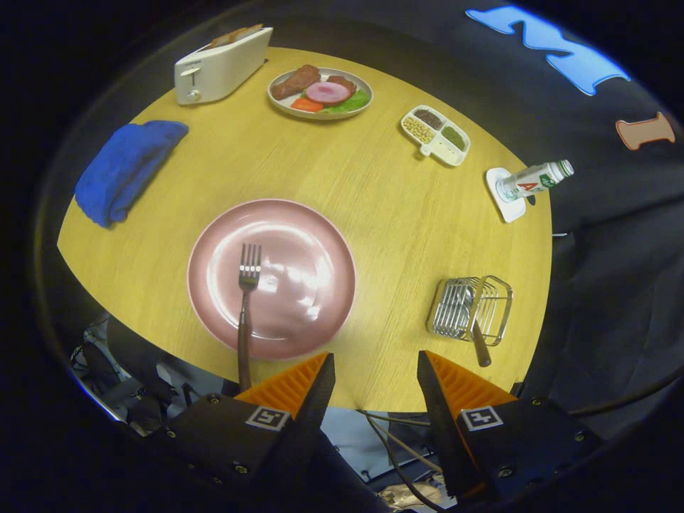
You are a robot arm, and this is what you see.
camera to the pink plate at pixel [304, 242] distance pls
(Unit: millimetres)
~302 mm
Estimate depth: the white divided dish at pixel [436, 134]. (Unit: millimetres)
~418 mm
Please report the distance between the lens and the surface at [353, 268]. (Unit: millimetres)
~289 mm
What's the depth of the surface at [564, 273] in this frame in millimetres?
~571 mm
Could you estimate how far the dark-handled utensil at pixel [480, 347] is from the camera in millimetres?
~206 mm
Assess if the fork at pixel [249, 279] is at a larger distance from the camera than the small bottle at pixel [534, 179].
no
